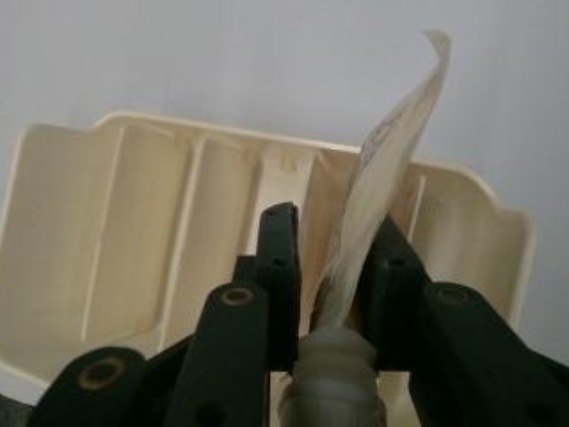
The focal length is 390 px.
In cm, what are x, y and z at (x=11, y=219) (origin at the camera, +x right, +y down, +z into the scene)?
(-13.9, 0.3, 19.3)

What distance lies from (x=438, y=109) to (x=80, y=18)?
0.273m

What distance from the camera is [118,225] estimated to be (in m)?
0.218

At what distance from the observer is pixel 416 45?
225 mm

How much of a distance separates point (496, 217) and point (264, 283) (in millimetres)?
124

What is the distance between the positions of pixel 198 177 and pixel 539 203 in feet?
0.591

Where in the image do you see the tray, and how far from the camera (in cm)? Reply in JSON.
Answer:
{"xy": [82, 232], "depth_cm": 22.8}

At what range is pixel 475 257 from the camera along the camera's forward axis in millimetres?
203

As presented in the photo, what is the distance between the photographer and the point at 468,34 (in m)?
0.217

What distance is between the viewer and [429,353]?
7.0 centimetres

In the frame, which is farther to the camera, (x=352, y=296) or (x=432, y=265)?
(x=432, y=265)

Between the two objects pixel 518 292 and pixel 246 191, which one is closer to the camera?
pixel 518 292

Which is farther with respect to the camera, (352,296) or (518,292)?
(518,292)

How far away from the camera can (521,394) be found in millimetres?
50

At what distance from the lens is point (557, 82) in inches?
8.02

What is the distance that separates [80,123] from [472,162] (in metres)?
0.275

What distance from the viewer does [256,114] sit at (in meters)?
0.253

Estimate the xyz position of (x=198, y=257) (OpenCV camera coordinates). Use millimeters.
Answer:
(-48, 24, 215)
